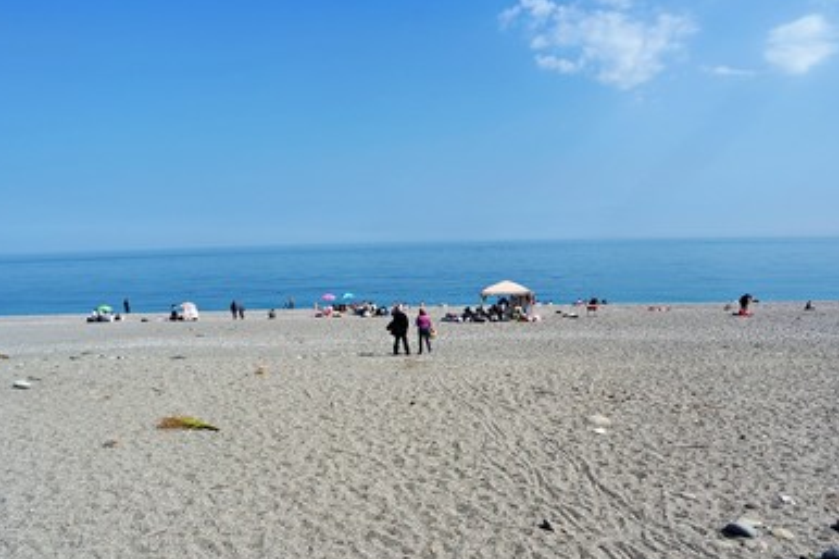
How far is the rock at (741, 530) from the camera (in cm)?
742.4
